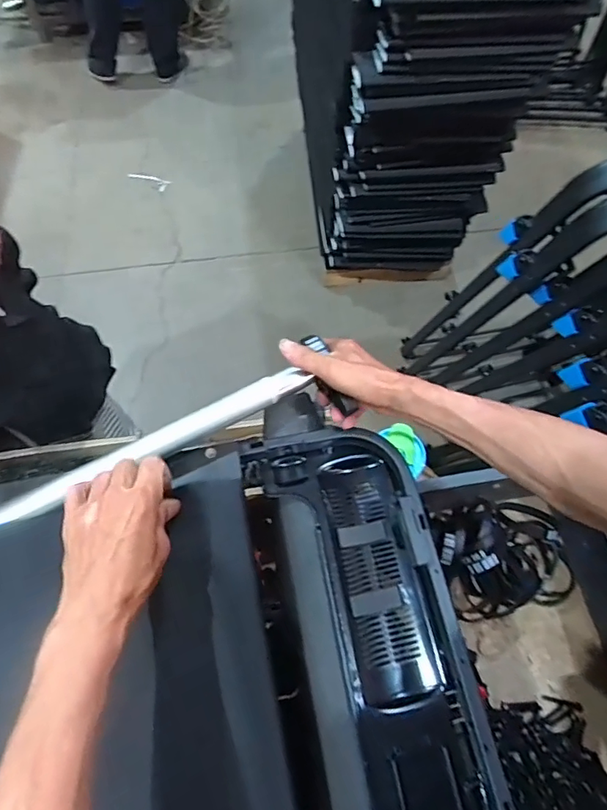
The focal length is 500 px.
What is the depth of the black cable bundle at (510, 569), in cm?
81.3
